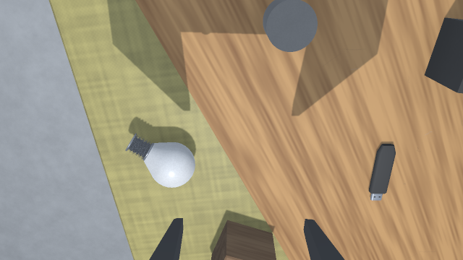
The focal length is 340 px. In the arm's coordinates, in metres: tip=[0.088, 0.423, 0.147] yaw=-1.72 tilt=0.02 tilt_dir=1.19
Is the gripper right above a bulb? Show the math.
Bulb: pixel (165, 161)
Spot straight below the gripper: (240, 148)
Offset right in the image ~ -0.049 m
Offset up in the image ~ 0.004 m
Image right, in the arm's axes = (cos(yaw), sin(yaw)) = (cos(-1.72), sin(-1.72)) = (-0.149, -0.989)
Image up, in the arm's axes = (-sin(yaw), cos(yaw)) = (0.989, -0.149)
Move = offset right * image right + offset up * image up = -0.049 * (-0.149, -0.989) + 0.004 * (0.989, -0.149) = (0.011, 0.048) m
Target = tip + move = (0.088, 0.423) + (0.011, 0.048) = (0.099, 0.471) m
Distance to move = sqrt(0.011**2 + 0.048**2) = 0.049 m
Lined up (within 0.02 m)? 0.049 >= 0.02, so no
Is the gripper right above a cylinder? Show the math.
Cylinder: pixel (290, 24)
Spot straight below the gripper: (240, 148)
Offset right in the image ~ 0.023 m
Offset up in the image ~ 0.089 m
Image right, in the arm's axes = (cos(yaw), sin(yaw)) = (cos(-1.72), sin(-1.72)) = (-0.149, -0.989)
Image up, in the arm's axes = (-sin(yaw), cos(yaw)) = (0.989, -0.149)
Move = offset right * image right + offset up * image up = 0.023 * (-0.149, -0.989) + 0.089 * (0.989, -0.149) = (0.085, -0.036) m
Target = tip + move = (0.088, 0.423) + (0.085, -0.036) = (0.173, 0.387) m
Distance to move = sqrt(0.085**2 + (-0.036)**2) = 0.092 m
Lined up (within 0.02 m)? 0.092 >= 0.02, so no
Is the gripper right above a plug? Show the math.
Plug: pixel (382, 171)
Spot straight below the gripper: (240, 148)
Offset right in the image ~ 0.102 m
Offset up in the image ~ -0.013 m
Image right, in the arm's axes = (cos(yaw), sin(yaw)) = (cos(-1.72), sin(-1.72)) = (-0.149, -0.989)
Image up, in the arm's axes = (-sin(yaw), cos(yaw)) = (0.989, -0.149)
Move = offset right * image right + offset up * image up = 0.102 * (-0.149, -0.989) + (-0.013) * (0.989, -0.149) = (-0.028, -0.099) m
Target = tip + move = (0.088, 0.423) + (-0.028, -0.099) = (0.060, 0.324) m
Distance to move = sqrt((-0.028)**2 + (-0.099)**2) = 0.103 m
Lined up (within 0.02 m)? 0.103 >= 0.02, so no
